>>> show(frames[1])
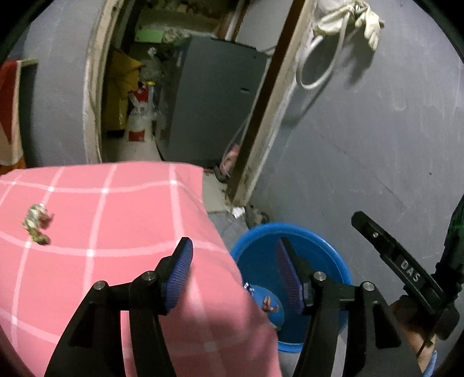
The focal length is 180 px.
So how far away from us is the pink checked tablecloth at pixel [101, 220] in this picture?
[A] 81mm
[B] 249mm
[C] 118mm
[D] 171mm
[D]
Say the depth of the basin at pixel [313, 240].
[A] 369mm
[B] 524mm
[A]
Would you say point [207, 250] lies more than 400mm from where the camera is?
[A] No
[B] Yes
[A]
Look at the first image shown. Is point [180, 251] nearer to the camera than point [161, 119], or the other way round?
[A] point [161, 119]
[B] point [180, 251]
[B]
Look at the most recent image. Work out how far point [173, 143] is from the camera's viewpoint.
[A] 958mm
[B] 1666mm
[A]
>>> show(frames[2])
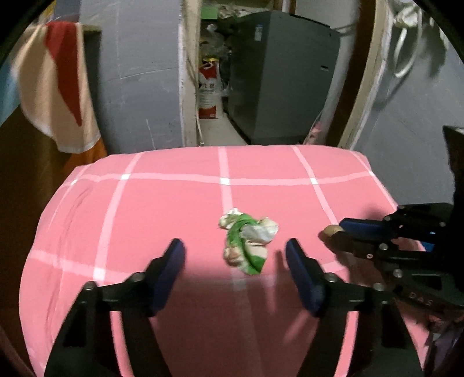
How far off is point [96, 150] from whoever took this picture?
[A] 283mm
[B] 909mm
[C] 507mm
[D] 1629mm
[A]
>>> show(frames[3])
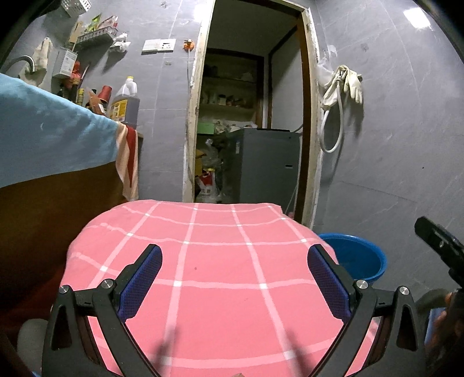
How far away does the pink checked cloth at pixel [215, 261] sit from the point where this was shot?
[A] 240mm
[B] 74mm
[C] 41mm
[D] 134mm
[A]
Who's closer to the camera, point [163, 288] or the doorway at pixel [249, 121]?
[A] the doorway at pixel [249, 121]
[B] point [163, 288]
[B]
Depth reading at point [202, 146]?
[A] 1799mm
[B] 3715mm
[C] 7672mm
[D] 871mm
[A]
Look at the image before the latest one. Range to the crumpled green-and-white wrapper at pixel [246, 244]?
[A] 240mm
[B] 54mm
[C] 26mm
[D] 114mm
[D]
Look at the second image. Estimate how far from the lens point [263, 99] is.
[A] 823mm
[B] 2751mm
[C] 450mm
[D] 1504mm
[A]
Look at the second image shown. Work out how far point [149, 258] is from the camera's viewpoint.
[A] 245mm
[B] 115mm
[B]
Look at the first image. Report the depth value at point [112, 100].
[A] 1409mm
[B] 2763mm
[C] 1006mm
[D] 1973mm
[C]
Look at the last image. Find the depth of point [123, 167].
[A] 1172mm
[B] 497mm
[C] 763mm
[B]
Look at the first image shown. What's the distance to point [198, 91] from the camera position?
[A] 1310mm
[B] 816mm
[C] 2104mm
[B]
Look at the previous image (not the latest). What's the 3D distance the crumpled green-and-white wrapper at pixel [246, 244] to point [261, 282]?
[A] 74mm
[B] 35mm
[B]
